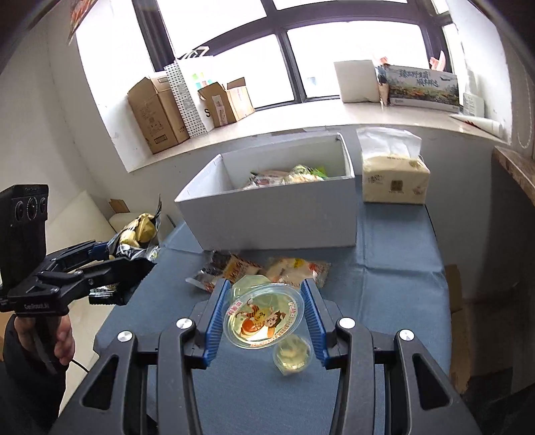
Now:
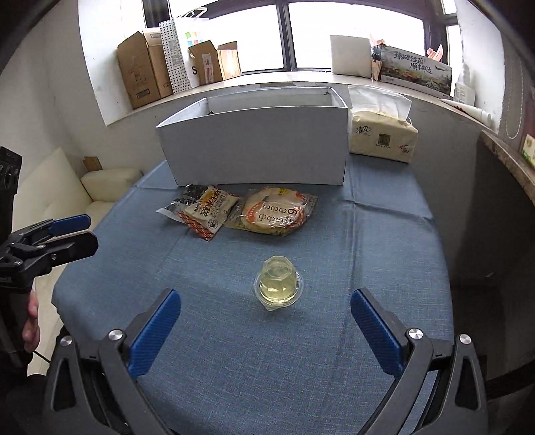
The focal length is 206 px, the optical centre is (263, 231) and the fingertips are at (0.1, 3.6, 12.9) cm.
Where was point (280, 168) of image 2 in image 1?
[295, 236]
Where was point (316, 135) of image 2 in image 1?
[326, 207]
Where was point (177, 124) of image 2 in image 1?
[194, 200]
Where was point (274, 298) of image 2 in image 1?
[288, 364]
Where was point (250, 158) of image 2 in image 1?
[267, 229]
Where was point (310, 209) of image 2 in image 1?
[323, 278]
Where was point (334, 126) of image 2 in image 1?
[343, 197]
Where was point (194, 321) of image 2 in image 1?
[219, 382]
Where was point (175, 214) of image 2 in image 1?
[202, 284]
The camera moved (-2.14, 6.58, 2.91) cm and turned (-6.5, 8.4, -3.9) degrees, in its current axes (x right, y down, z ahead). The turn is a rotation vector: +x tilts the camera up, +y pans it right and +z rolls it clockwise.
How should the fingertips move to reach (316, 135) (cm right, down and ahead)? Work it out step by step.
In image 1: (326, 207)
Lens distortion: too large to triangulate
Depth by eye ≈ 24.3 cm
Right of the camera ≈ 6.9 cm
Down from the camera ≈ -12.6 cm
From the fingertips = (right, down, depth) - fingertips = (6.9, -12.6, 24.3) - (0.1, 3.6, 12.9) = (6.8, -16.2, 11.4) cm
Between the fingers? no
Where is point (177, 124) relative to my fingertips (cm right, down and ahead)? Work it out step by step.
In image 1: (194, 200)
Lens distortion: too large to triangulate
Depth by eye ≈ 25.7 cm
Right of the camera ≈ -12.9 cm
Down from the camera ≈ -15.9 cm
From the fingertips = (right, down, depth) - fingertips = (-12.9, -15.9, 25.7) - (0.1, 3.6, 12.9) = (-13.0, -19.5, 12.8) cm
Between the fingers? no
